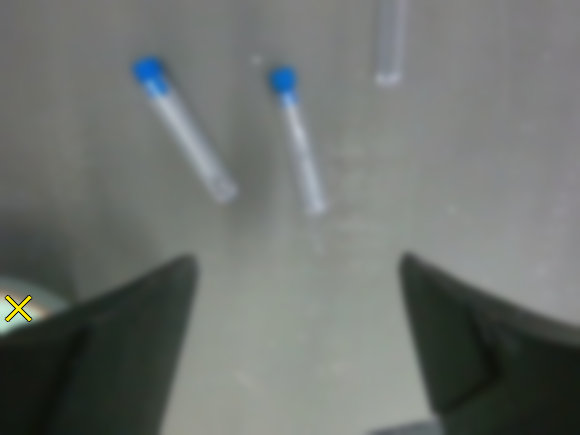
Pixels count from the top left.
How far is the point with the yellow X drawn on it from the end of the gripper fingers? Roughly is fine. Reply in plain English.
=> The distance from the fingertips to the point with the yellow X drawn on it is 5 inches.
